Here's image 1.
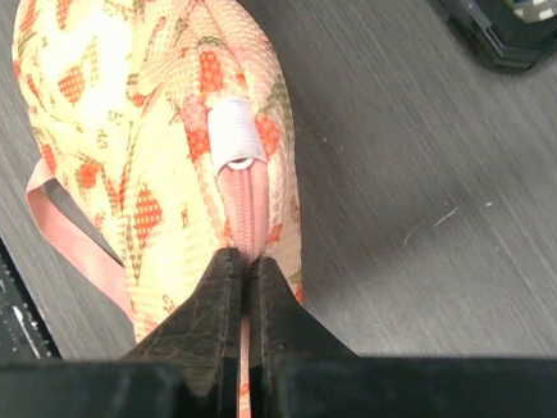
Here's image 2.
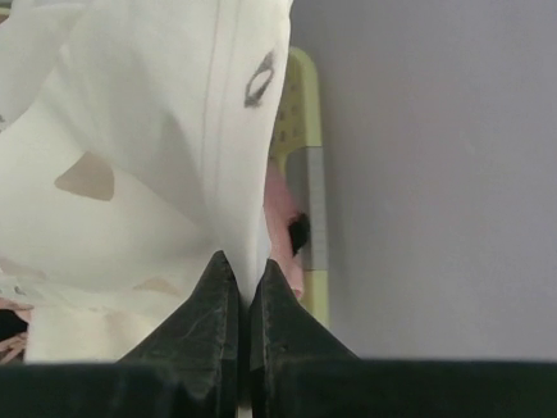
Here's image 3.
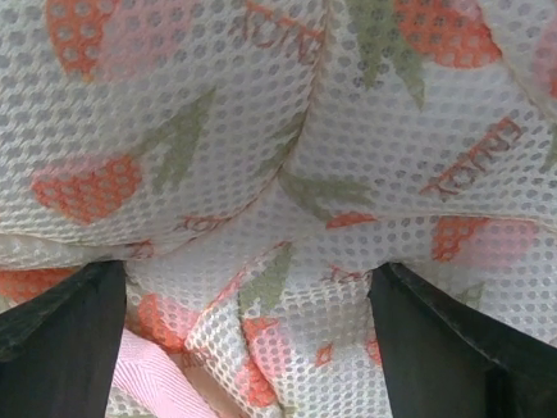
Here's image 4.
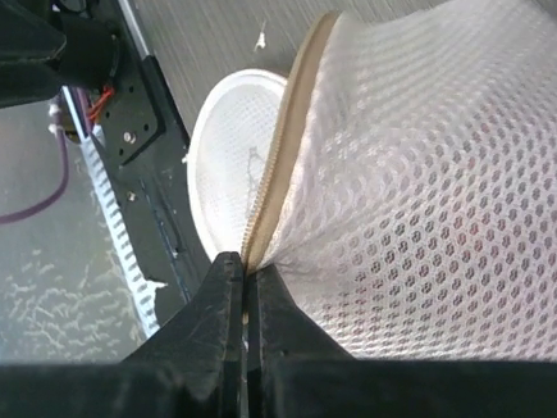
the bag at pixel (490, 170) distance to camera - 15.6 centimeters
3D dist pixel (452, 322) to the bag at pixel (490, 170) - 4.4 centimeters
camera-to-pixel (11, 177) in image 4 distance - 63.1 centimeters
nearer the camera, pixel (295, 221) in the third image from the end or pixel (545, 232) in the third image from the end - pixel (545, 232) in the third image from the end
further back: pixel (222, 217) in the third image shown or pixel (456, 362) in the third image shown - pixel (222, 217) in the third image shown
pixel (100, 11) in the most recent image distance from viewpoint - 50.5 centimeters
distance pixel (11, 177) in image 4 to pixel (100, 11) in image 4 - 24.2 centimeters
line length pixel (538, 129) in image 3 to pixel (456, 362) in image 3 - 5.7 centimeters
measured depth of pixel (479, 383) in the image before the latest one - 8.0 centimeters
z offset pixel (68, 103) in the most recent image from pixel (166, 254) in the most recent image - 8.2 centimeters
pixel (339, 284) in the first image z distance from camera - 34.4 centimeters
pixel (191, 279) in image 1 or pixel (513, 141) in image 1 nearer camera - pixel (191, 279) in image 1
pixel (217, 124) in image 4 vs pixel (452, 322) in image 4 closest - pixel (452, 322) in image 4
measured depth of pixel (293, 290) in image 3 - 14.2 centimeters
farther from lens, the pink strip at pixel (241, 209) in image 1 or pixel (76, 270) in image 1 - pixel (76, 270) in image 1
